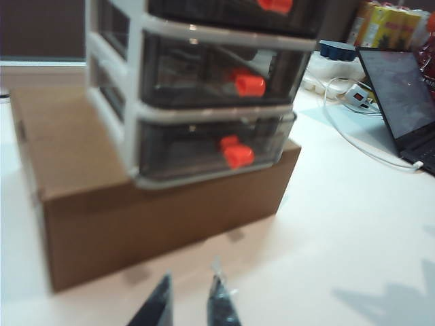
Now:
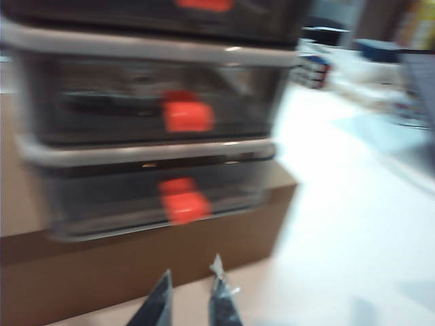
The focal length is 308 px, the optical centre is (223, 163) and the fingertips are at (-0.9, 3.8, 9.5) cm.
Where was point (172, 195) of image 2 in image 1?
[229, 147]
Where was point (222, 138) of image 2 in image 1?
[263, 105]
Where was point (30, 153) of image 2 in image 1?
[142, 113]
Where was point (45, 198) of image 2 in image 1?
[138, 151]
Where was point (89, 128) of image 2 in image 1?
[178, 95]
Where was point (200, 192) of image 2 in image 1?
[247, 146]
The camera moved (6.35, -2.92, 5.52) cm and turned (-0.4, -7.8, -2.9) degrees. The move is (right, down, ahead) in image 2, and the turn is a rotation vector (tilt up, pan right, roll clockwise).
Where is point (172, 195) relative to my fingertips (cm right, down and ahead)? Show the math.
In image 1: (229, 147)
Lens distortion: small
Without the rotation = (229, 147) rotated by (0.4, 7.8, 2.9) degrees = (272, 146)
Disparity in x = 272 - 172 = 100 px
Pixels from centre = 272 - 223 = 49 px
Depth = (focal length · move right - pixels from centre · move ahead) / disparity = (308 · 6.35 - 49 · 5.52) / 100 = (1955.8 - 270.48) / 100 = 1685.32 / 100 = 16.9 cm
Right of the camera = (x - centre x) · depth / focal length = (172 - 223) · 16.9 / 308 = -2.8 cm
Down from the camera = (y - centre y) · depth / focal length = (195 - 163) · 16.9 / 308 = 1.8 cm
Offset = (right, down, depth) - fingertips = (-2.8, 1.8, 16.9) - (-0.9, 3.8, 9.5) = (-1.9, -2.0, 7.4) cm
Between the fingers? no
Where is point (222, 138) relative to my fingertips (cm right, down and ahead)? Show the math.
In image 1: (263, 105)
Lens distortion: small
Without the rotation = (263, 105) rotated by (0.4, 7.8, 2.9) degrees = (310, 104)
Disparity in x = 310 - 222 = 88 px
Pixels from centre = 310 - 223 = 87 px
Depth = (focal length · move right - pixels from centre · move ahead) / disparity = (308 · 6.35 - 87 · 5.52) / 88 = (1955.8 - 480.24) / 88 = 1475.56 / 88 = 16.8 cm
Right of the camera = (x - centre x) · depth / focal length = (222 - 223) · 16.8 / 308 = -0.1 cm
Down from the camera = (y - centre y) · depth / focal length = (138 - 163) · 16.8 / 308 = -1.4 cm
Offset = (right, down, depth) - fingertips = (-0.1, -1.4, 16.8) - (-0.9, 3.8, 9.5) = (0.8, -5.2, 7.3) cm
Between the fingers? no
